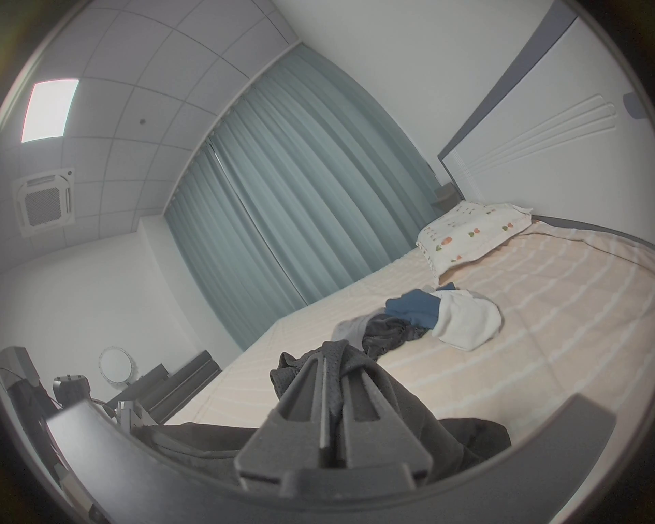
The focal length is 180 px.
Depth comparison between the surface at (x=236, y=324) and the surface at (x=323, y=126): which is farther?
surface at (x=236, y=324)

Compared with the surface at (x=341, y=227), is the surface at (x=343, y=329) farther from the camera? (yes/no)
no

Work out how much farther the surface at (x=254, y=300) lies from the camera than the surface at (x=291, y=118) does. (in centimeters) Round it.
69

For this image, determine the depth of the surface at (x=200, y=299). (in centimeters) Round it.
241

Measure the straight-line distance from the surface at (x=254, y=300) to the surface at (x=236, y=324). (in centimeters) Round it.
67

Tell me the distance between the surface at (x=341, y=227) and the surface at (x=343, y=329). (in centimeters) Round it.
121

